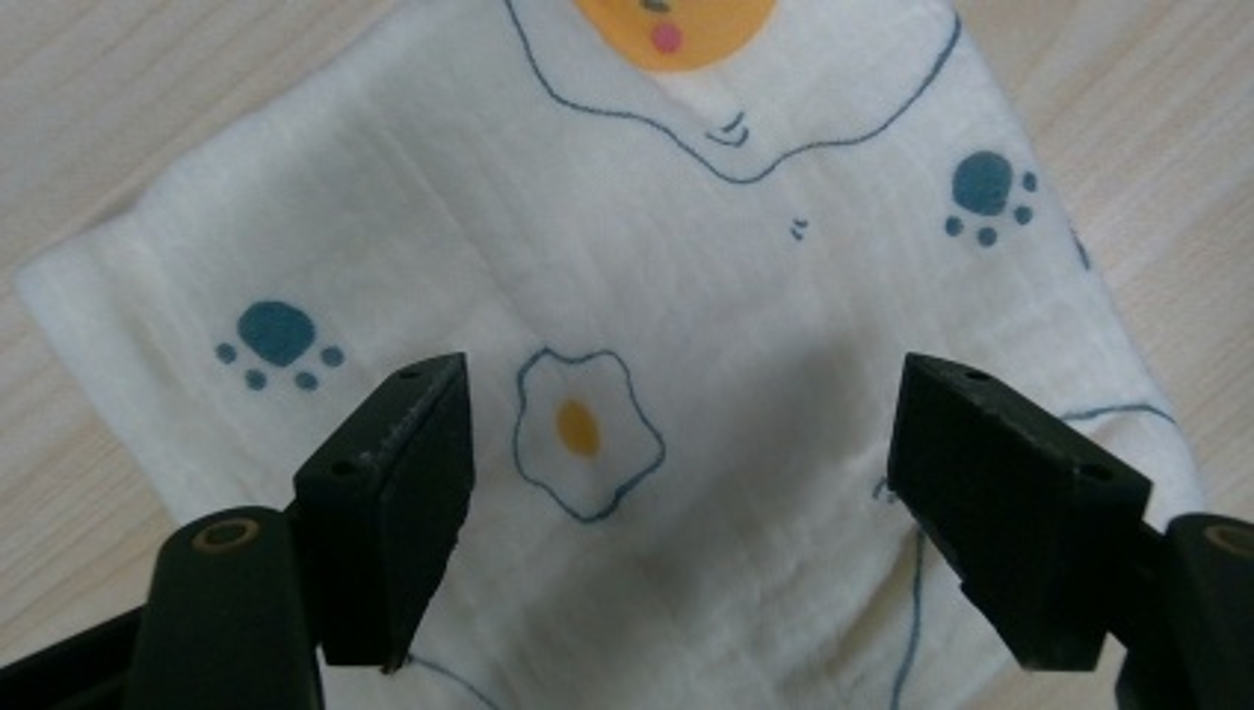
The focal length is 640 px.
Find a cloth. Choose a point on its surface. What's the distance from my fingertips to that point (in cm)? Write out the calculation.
Where the fingertips would meet: pixel (681, 397), depth ≈ 11.4 cm
Cloth: pixel (681, 202), depth ≈ 11.3 cm
Ahead = object depth - fingertip depth = 11.3 - 11.4 = -0.1 cm
Right of the fingertips ≈ 0.0 cm
Down from the fingertips ≈ -3.4 cm
Total distance = √(ahead² + right² + down²) = √((-0.1)² + 0.0² + (-3.4)²) = 3.4 cm
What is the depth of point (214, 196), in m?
0.094
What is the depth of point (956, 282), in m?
0.107
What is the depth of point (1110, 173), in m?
0.119
